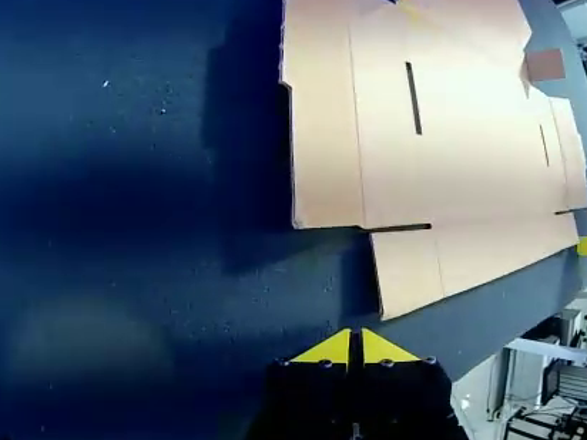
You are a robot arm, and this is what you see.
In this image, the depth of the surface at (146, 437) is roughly 3.4 inches.
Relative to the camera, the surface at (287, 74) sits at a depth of 3.6 inches.
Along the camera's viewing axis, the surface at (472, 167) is 6.1 inches out.
